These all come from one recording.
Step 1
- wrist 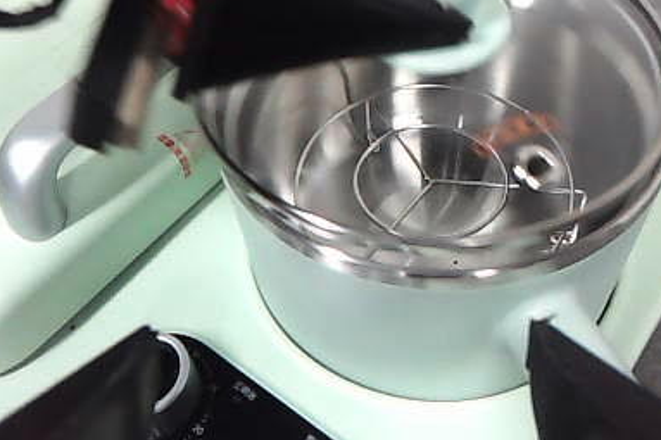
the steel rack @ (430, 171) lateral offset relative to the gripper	3.6 cm to the right.
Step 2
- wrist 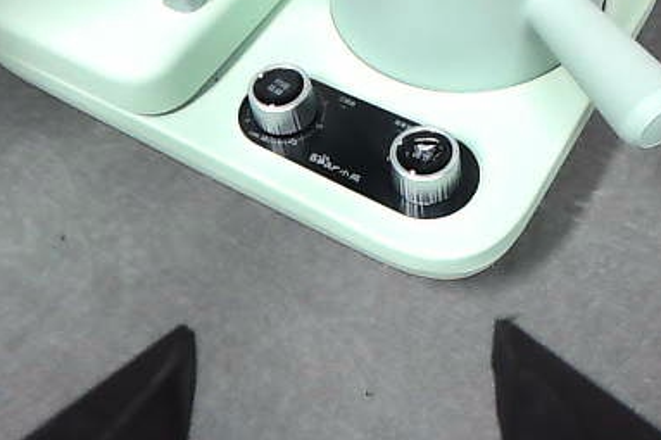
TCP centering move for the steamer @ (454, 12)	5.2 cm to the right, 0.8 cm up.
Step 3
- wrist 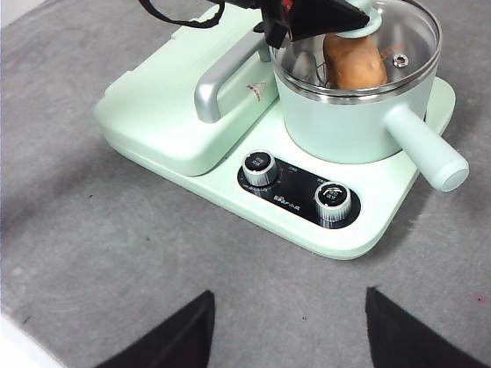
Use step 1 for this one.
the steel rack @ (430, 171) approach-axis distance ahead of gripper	18.6 cm.
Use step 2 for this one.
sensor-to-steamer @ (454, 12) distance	35.3 cm.
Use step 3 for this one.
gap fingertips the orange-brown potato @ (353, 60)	29.7 cm.
